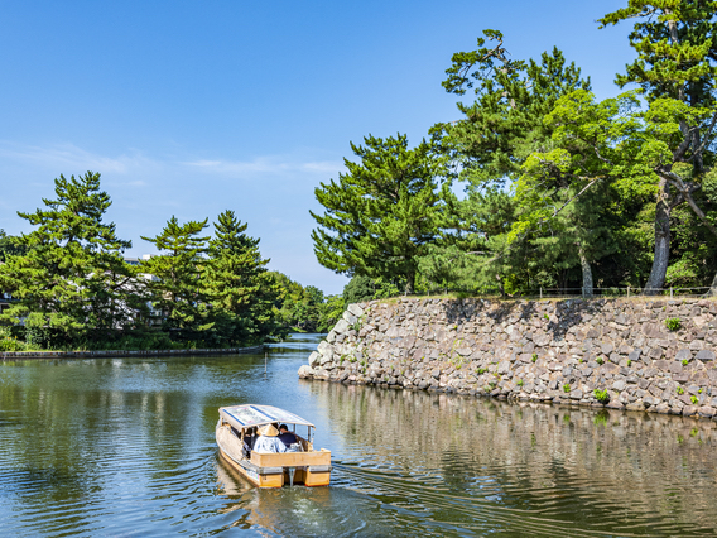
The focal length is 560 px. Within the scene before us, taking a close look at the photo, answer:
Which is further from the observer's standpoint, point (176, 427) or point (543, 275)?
point (543, 275)

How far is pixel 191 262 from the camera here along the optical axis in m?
59.9

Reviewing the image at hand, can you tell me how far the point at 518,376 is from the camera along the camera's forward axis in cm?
2891

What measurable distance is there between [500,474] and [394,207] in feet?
81.4

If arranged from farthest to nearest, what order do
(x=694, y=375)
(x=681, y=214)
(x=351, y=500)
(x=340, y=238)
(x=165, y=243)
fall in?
(x=165, y=243) → (x=340, y=238) → (x=681, y=214) → (x=694, y=375) → (x=351, y=500)

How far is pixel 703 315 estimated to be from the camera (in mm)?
24081

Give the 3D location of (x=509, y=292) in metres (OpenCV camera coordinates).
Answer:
(9.64, 1.50, 35.24)

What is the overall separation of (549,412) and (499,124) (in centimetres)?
1600

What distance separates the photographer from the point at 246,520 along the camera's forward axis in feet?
36.5

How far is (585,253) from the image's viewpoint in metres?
29.4

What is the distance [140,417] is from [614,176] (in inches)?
981

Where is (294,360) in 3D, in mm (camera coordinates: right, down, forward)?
(-6164, 8881, 53951)

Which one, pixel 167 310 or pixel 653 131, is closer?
pixel 653 131

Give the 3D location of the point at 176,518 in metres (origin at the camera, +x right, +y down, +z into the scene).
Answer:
(-3.64, 4.99, 11.18)

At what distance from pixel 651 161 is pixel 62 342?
47.2m

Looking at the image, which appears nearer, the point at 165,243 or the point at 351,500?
the point at 351,500

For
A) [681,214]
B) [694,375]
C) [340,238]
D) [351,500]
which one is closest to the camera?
[351,500]

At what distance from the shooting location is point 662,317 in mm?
25216

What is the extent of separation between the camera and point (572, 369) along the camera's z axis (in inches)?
1069

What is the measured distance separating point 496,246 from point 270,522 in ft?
68.8

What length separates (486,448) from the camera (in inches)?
694

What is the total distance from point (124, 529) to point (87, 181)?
151 ft

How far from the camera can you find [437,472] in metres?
14.7
